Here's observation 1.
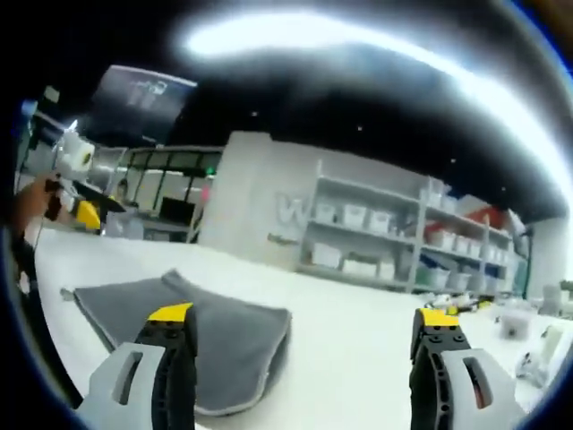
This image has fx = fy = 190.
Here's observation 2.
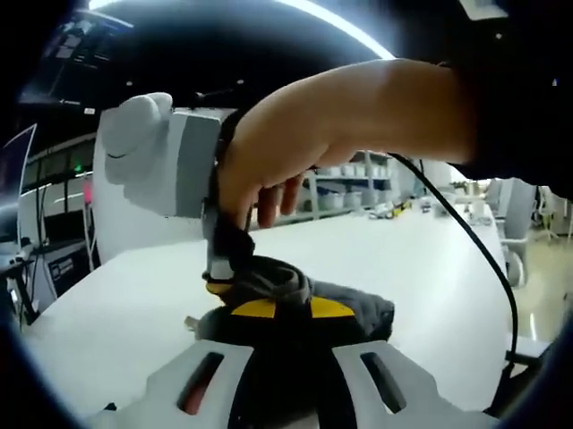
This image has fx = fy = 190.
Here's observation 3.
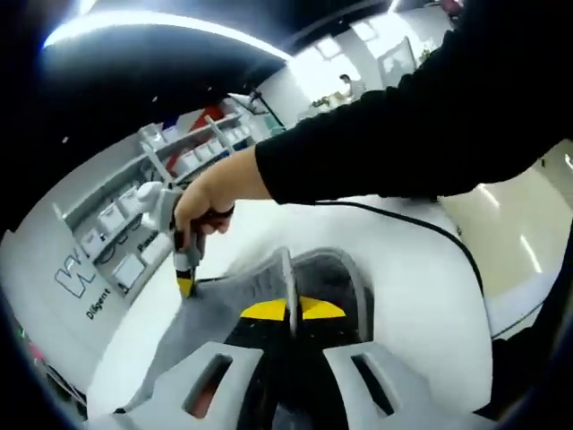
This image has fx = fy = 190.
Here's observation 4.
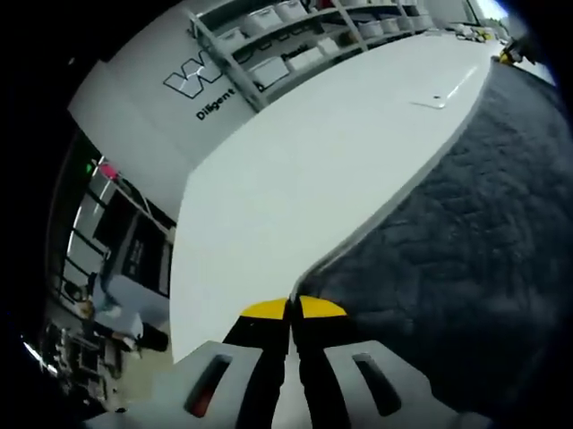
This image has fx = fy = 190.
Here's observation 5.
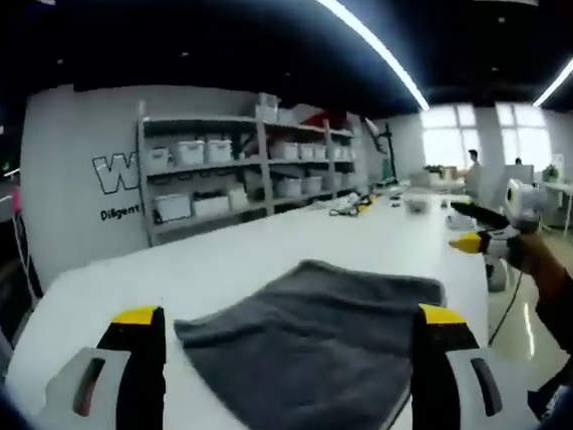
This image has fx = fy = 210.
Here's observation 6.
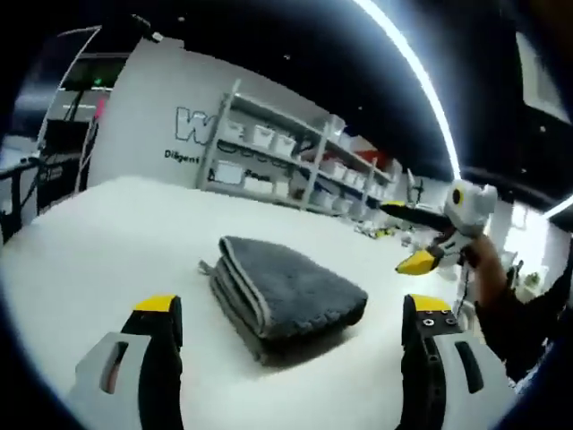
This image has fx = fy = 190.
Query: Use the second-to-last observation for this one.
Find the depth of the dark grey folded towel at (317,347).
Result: 0.24 m.
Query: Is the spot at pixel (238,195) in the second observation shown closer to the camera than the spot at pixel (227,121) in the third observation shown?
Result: Yes.
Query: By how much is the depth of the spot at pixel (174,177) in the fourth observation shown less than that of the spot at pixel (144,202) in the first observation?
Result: 1.50 m.
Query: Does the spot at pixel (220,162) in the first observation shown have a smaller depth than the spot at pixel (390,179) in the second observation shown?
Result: Yes.
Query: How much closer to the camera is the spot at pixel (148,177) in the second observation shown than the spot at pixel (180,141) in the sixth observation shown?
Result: 2.22 m.
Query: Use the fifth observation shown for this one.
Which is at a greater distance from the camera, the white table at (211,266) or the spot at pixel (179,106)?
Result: The spot at pixel (179,106).
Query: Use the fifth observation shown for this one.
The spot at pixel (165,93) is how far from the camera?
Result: 2.42 m.
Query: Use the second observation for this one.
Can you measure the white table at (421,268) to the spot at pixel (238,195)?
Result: 0.38 m.
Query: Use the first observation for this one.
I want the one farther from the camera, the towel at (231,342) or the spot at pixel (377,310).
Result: The spot at pixel (377,310).
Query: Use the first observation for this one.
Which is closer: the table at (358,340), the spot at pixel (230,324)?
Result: The spot at pixel (230,324).
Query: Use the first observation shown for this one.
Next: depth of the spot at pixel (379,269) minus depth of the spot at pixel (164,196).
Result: -1.18 m.
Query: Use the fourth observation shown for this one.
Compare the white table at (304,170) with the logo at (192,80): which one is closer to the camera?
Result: The white table.
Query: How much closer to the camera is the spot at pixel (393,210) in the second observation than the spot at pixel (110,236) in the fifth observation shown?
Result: 0.90 m.
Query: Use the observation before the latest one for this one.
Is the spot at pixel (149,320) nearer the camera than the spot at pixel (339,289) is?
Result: Yes.
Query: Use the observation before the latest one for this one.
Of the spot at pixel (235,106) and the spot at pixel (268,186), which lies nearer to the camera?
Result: The spot at pixel (268,186).
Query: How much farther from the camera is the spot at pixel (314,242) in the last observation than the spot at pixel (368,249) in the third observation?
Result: 0.47 m.
